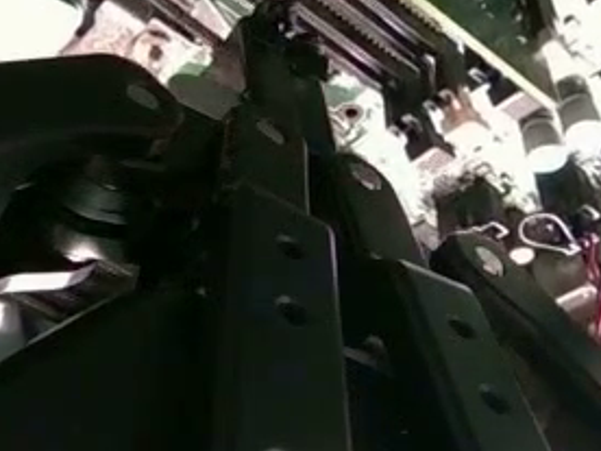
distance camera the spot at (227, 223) 93 millimeters
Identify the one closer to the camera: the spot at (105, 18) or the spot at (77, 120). the spot at (77, 120)
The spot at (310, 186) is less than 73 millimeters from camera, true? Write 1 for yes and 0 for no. 0
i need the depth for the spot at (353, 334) 103 millimeters
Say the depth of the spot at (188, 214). 113 millimeters
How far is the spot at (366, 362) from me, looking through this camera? 95 millimeters
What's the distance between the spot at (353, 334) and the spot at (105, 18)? 85 millimeters
